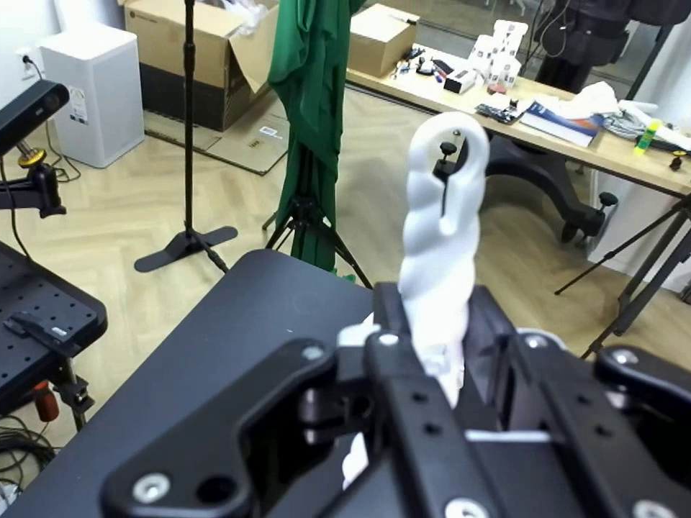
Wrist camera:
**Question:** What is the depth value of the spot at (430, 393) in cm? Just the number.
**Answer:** 10

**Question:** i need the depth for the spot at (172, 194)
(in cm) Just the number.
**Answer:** 230

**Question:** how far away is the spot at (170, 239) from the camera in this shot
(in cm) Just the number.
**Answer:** 208

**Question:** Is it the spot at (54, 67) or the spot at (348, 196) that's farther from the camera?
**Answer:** spot at (348, 196)

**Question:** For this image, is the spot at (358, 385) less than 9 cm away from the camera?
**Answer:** no

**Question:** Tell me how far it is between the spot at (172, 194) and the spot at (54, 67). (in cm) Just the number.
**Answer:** 67

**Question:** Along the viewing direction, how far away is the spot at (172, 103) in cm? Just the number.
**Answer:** 268

